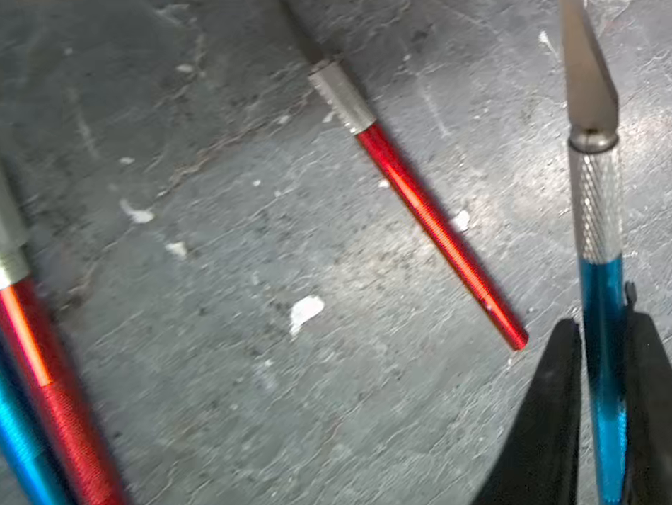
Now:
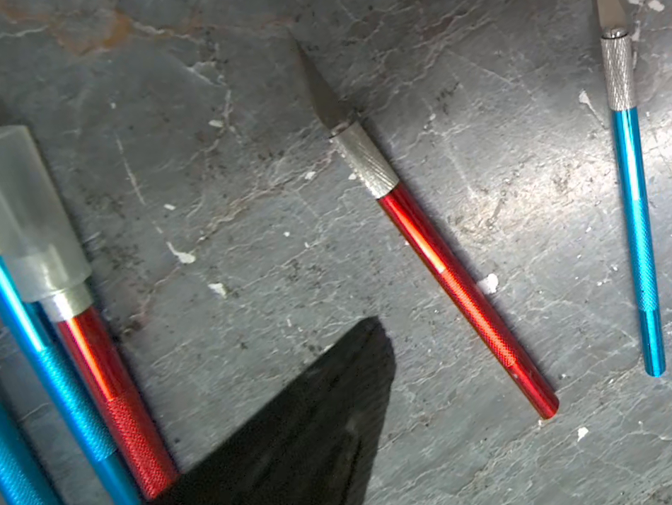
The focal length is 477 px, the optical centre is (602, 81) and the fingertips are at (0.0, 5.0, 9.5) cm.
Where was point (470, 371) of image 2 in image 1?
[442, 314]
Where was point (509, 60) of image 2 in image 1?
[477, 3]
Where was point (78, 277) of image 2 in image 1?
[15, 242]
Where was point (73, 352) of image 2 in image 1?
[4, 328]
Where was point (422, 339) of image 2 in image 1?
[395, 285]
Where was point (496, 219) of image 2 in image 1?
[466, 156]
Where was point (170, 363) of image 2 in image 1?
[115, 342]
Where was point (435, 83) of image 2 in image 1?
[410, 24]
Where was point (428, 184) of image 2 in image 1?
[402, 123]
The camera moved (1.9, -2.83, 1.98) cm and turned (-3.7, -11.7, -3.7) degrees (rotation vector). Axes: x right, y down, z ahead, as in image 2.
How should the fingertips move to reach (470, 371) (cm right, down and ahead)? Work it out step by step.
Match in image 1: (442, 314)
Lens distortion: small
With the camera's turn undone = (442, 314) rotated by (3.7, 11.7, 3.7) degrees = (535, 260)
Parallax in y = 260 - 371 = -111 px
Pixels from centre = 260 - 81 = 179 px
Depth = (focal length * move down - pixels from centre * move ahead) / parallax = (477 * (-2.83) - 179 * 1.98) / (-111) = (-1349.91 - 354.42) / (-111) = -1704.33 / (-111) = 15.4 cm
Right of the camera: about -4.3 cm
Down from the camera: about 8.8 cm
From the fingertips = (right, down, depth) - fingertips = (-4.3, 8.8, 15.4) - (0.0, 5.0, 9.5) = (-4.3, 3.8, 5.9) cm
Between the fingers? no
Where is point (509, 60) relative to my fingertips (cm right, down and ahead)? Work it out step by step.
Match in image 1: (477, 3)
Lens distortion: small
With the camera's turn undone = (477, 3) rotated by (3.7, 11.7, 3.7) degrees = (582, -31)
Parallax in y = -31 - 60 = -91 px
Pixels from centre = -31 - 81 = -112 px
Depth = (focal length * move down - pixels from centre * move ahead) / parallax = (477 * (-2.83) - (-112) * 1.98) / (-91) = (-1349.91 - (-221.76)) / (-91) = -1128.15 / (-91) = 12.4 cm
Right of the camera = (x - centre x) * depth / focal length = (509 - 602) * 12.4 / 477 = -2.4 cm
Down from the camera = (y - centre y) * depth / focal length = (60 - 81) * 12.4 / 477 = -0.5 cm
From the fingertips = (right, down, depth) - fingertips = (-2.4, -0.5, 12.4) - (0.0, 5.0, 9.5) = (-2.4, -5.5, 2.9) cm
Between the fingers? no
